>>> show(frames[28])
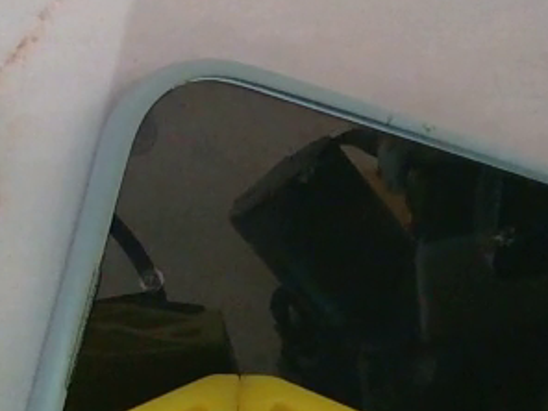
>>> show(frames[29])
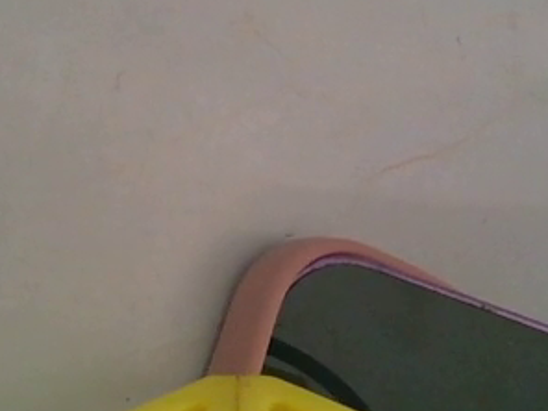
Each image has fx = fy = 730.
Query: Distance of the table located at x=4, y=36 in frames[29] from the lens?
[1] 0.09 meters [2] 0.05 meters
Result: 1
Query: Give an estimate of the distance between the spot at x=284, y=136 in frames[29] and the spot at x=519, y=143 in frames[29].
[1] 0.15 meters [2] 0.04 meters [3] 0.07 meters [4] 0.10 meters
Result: 3
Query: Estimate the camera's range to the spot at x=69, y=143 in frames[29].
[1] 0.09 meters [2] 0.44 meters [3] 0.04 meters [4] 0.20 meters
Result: 1
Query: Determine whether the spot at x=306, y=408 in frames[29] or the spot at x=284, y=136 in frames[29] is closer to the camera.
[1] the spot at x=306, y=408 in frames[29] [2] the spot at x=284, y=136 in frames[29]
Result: 1
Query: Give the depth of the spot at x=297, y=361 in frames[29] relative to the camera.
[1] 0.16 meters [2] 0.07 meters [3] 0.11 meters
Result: 3
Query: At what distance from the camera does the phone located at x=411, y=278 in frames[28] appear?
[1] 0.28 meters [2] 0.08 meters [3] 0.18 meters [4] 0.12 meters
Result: 4
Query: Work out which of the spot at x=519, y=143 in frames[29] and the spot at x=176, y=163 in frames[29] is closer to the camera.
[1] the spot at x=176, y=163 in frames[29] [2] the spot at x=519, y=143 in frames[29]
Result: 1
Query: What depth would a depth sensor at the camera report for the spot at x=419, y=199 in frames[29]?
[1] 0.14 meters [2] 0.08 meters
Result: 1
